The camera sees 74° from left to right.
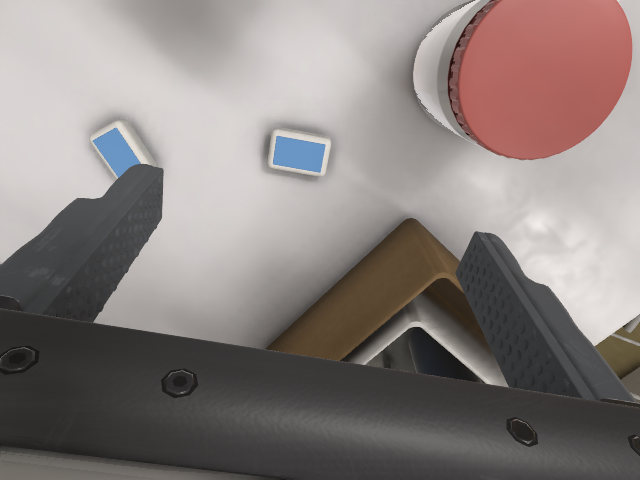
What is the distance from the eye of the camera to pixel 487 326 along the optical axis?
0.133 meters

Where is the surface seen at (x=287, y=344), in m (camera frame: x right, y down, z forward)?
(-0.026, 0.084, 0.339)

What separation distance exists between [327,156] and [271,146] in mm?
39

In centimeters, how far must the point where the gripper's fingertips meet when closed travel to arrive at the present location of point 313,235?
18.1

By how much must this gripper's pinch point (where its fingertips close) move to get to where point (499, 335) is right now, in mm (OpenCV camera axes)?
(54, 34, -26)

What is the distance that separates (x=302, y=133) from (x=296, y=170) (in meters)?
0.026

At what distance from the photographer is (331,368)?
0.214 ft

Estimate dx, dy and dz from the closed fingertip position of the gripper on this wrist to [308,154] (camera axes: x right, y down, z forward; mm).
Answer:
(-8, -53, 138)

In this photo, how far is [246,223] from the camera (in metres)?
0.329

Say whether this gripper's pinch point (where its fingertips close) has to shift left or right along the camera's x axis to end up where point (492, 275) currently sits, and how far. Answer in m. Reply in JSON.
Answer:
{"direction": "right", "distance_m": 0.056}

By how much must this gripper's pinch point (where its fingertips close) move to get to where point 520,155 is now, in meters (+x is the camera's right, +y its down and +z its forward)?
(0.099, -0.036, 0.057)

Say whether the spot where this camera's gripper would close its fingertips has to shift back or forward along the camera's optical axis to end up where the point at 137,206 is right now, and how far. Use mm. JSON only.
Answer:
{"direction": "back", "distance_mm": 31}

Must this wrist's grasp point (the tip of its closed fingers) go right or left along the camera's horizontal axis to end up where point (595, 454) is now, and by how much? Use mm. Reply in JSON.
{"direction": "right", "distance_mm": 41}

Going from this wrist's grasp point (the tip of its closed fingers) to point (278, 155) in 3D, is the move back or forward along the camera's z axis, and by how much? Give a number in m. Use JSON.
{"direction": "forward", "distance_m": 0.138}

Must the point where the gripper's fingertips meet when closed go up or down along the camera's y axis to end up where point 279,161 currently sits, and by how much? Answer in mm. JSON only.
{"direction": "up", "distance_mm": 49}

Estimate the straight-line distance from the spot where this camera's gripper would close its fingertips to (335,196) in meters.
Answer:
0.171

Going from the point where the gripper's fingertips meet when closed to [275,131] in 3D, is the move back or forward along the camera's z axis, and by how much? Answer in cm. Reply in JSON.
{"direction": "forward", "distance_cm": 13.4}

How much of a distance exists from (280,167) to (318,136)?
0.112 feet

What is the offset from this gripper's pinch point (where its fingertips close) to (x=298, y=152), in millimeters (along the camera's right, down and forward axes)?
(-15, -55, 138)

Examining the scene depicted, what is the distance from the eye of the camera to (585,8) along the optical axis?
184 millimetres
